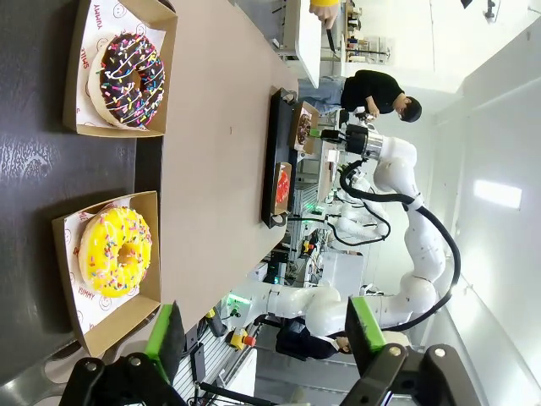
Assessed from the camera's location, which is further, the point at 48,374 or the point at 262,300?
the point at 262,300

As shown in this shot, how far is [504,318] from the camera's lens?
6.127ft

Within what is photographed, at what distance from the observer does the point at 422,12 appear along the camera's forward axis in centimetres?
360.2

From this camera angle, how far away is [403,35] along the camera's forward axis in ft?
12.583

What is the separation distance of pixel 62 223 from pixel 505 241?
2937 millimetres

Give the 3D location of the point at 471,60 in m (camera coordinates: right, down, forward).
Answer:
(2.855, -2.072, 3.322)

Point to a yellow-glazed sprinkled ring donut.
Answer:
[115,252]

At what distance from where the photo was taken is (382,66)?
372.2 cm

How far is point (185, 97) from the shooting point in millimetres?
406

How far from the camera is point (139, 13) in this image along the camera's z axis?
10.24 inches

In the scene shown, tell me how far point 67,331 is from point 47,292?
5.2 cm

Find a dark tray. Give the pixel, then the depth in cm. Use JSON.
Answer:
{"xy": [34, 161], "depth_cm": 19.5}

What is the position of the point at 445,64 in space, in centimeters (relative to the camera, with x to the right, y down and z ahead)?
(263.2, -212.2, 370.5)

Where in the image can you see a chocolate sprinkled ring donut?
[128, 82]

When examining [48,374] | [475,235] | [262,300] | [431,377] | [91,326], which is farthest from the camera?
[475,235]

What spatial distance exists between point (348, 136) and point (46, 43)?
83.4 cm

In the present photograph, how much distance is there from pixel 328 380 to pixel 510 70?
3.820 m

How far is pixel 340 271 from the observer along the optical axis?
253.4 centimetres

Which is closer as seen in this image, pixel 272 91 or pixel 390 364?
pixel 390 364

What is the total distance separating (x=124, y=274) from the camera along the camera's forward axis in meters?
0.277
